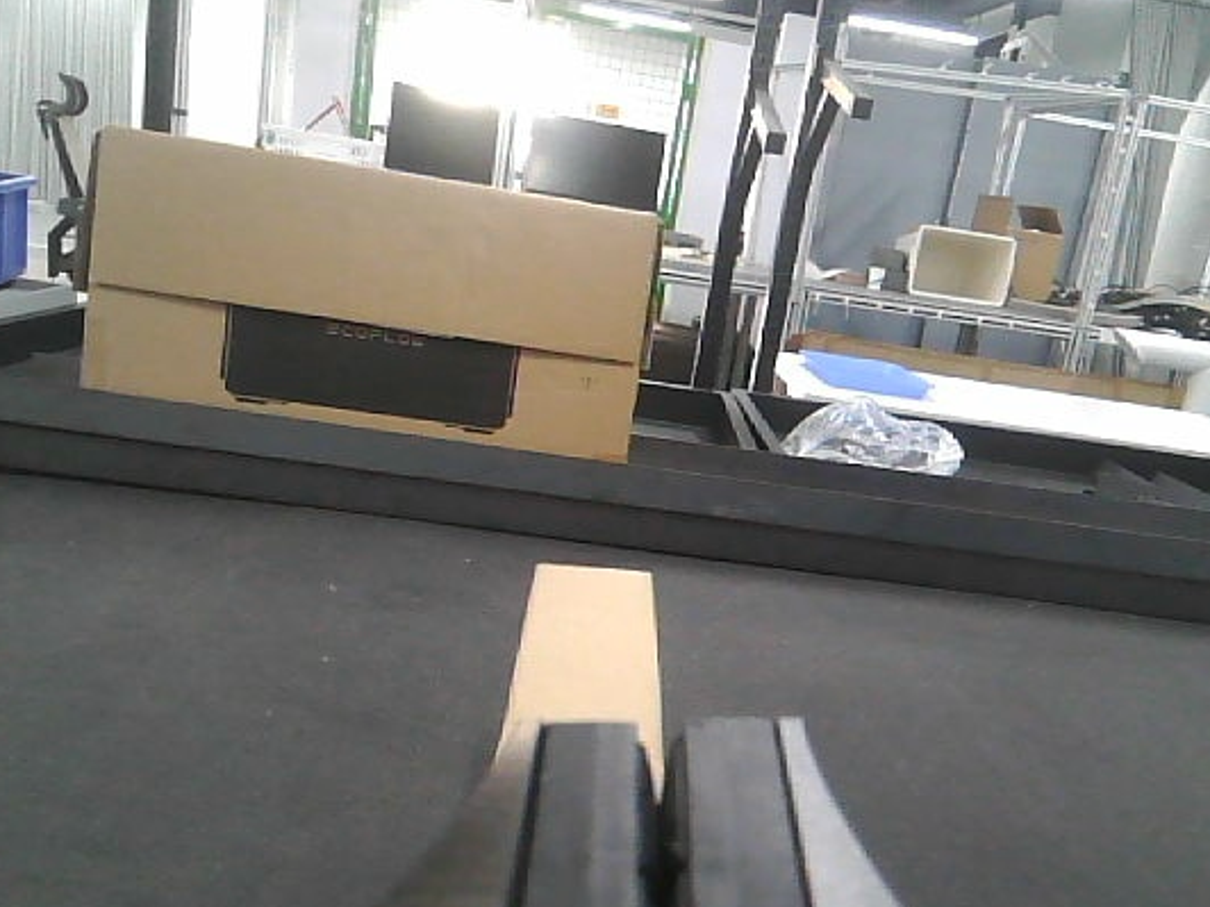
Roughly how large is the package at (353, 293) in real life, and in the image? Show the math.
Actual size ≈ 46.9 cm
Endpoints: (92, 256), (644, 336)
Size in the image = sqrt((644 - 92)^2 + (336 - 256)^2) = 558 px
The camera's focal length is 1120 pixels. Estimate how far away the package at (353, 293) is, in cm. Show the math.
Distance from the camera = focal length * actual size / size in the image = 1120 * 46.9 / 558 = 94.1 cm
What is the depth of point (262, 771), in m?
0.586
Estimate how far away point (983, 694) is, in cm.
82.2
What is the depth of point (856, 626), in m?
0.914
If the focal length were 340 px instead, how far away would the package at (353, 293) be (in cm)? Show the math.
Distance from the camera = focal length * actual size / size in the image = 340 * 46.9 / 558 = 28.6 cm
